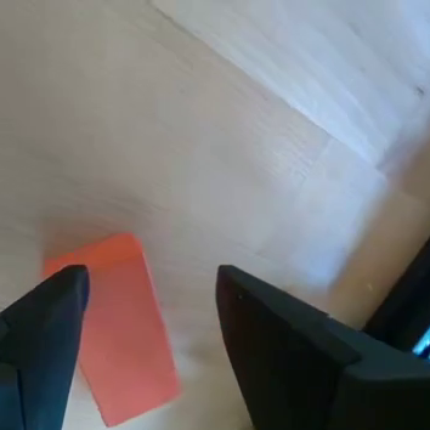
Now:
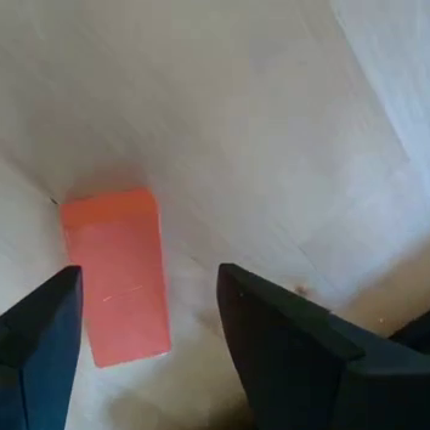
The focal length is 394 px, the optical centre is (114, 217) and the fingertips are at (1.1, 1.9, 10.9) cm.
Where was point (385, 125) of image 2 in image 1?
[291, 113]
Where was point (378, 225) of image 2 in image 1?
[327, 203]
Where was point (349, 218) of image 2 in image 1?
[297, 208]
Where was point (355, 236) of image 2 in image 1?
[310, 223]
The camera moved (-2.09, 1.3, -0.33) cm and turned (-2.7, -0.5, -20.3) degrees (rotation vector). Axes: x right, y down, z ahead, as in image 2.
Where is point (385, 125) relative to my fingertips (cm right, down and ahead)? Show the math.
In image 1: (291, 113)
Lens distortion: small
Without the rotation = (291, 113) rotated by (2.7, 0.5, 20.3) degrees = (326, 163)
Shift in x = 326 - 385 = -59 px
Pixels from centre = 326 - 114 = 212 px
Depth = (focal length × move right - pixels from centre × move ahead) / shift = (394 × (-2.09) - 212 × (-0.33)) / (-59) = (-823.46 - (-69.96)) / (-59) = -753.5 / (-59) = 12.8 cm
Right of the camera ≈ 9.0 cm
Down from the camera ≈ -3.0 cm
Offset = (right, down, depth) - fingertips = (9.0, -3.0, 12.8) - (1.1, 1.9, 10.9) = (7.9, -4.9, 1.9) cm
Is that point where the fingertips would close? no
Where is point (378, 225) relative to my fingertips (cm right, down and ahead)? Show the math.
In image 1: (327, 203)
Lens distortion: small
Without the rotation = (327, 203) rotated by (2.7, 0.5, 20.3) degrees = (326, 260)
Shift in x = 326 - 378 = -52 px
Pixels from centre = 326 - 114 = 212 px
Depth = (focal length × move right - pixels from centre × move ahead) / shift = (394 × (-2.09) - 212 × (-0.33)) / (-52) = (-823.46 - (-69.96)) / (-52) = -753.5 / (-52) = 14.5 cm
Right of the camera ≈ 9.9 cm
Down from the camera ≈ 0.3 cm
Offset = (right, down, depth) - fingertips = (9.9, 0.3, 14.5) - (1.1, 1.9, 10.9) = (8.8, -1.6, 3.6) cm
Is that point where the fingertips would close? no
